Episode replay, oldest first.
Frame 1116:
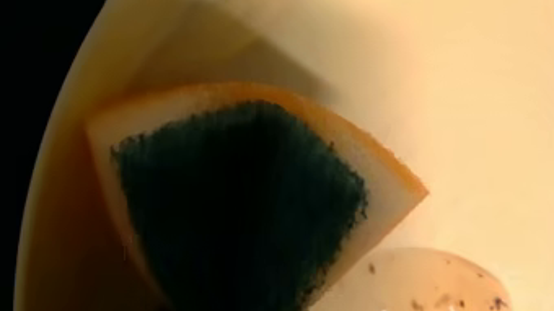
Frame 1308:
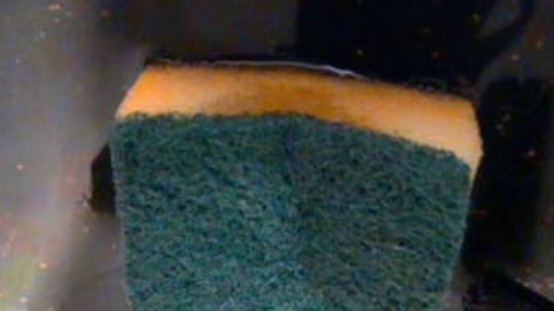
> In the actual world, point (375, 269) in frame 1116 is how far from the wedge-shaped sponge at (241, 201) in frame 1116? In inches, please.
2
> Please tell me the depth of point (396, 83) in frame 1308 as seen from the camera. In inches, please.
4
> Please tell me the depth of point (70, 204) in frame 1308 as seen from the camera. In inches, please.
4
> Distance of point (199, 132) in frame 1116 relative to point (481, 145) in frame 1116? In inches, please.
3
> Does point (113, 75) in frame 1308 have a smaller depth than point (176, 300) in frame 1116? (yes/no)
No
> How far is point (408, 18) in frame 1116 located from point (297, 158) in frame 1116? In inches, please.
2
